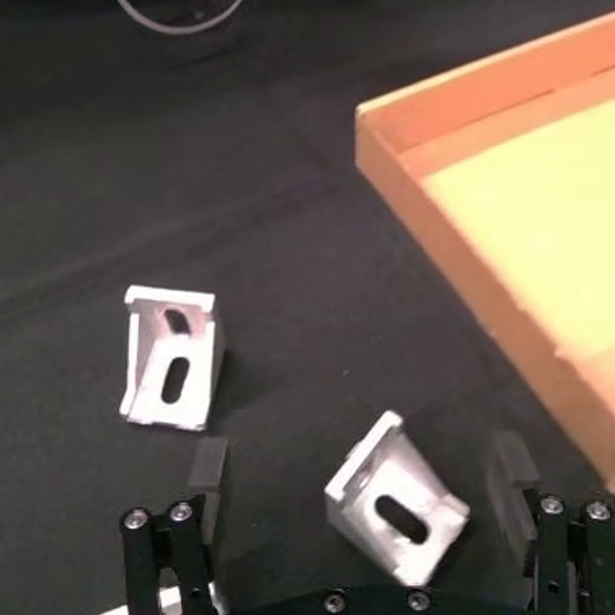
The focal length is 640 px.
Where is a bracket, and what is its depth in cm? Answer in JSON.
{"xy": [387, 499], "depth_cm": 23.6}
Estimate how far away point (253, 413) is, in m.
0.264
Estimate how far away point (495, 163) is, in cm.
34.8
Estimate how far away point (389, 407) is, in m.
0.265
